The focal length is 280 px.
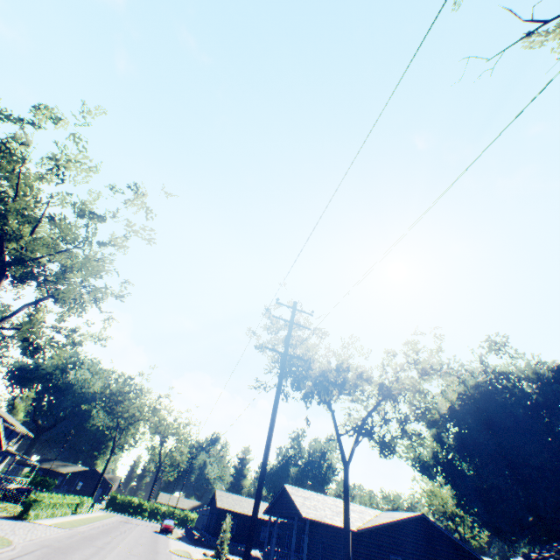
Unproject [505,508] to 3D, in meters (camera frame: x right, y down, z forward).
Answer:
(23.56, 23.93, 29.28)

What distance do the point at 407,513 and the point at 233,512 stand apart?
2967 cm

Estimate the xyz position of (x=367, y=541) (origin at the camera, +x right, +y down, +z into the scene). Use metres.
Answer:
(6.87, 20.41, 21.88)

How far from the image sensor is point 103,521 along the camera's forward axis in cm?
3750

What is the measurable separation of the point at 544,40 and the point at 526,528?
144ft

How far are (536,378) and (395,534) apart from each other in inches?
1028

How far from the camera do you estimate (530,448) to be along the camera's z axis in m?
32.0

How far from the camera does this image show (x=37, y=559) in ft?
46.1

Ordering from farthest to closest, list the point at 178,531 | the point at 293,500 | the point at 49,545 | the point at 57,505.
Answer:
the point at 178,531
the point at 57,505
the point at 293,500
the point at 49,545

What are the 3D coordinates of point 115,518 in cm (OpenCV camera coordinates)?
(-2743, 3965, 4656)

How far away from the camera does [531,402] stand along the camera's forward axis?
107ft

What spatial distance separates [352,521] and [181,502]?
77240mm

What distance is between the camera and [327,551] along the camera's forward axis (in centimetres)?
2588

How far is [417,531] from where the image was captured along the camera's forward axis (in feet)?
76.7

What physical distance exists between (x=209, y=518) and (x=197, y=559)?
2712 cm

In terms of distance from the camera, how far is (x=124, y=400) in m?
54.1

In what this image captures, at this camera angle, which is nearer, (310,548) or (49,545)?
(49,545)

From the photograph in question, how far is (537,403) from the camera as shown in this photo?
31.5 metres

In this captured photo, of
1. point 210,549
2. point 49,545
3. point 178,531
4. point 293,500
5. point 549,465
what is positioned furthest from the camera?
point 178,531

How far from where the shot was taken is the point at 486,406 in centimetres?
3425

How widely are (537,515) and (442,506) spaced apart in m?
43.9

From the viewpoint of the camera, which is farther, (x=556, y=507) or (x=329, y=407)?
(x=556, y=507)

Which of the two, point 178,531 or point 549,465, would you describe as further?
point 178,531
